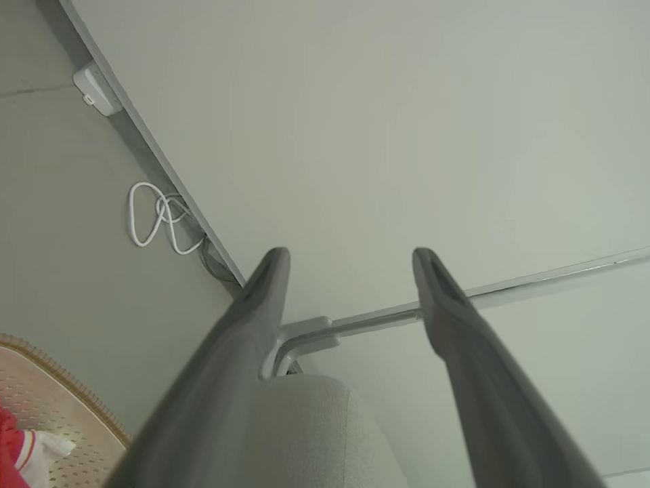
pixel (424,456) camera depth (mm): 1303
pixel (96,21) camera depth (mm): 617
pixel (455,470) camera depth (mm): 1345
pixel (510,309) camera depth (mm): 856
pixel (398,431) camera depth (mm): 1230
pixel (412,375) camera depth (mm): 1048
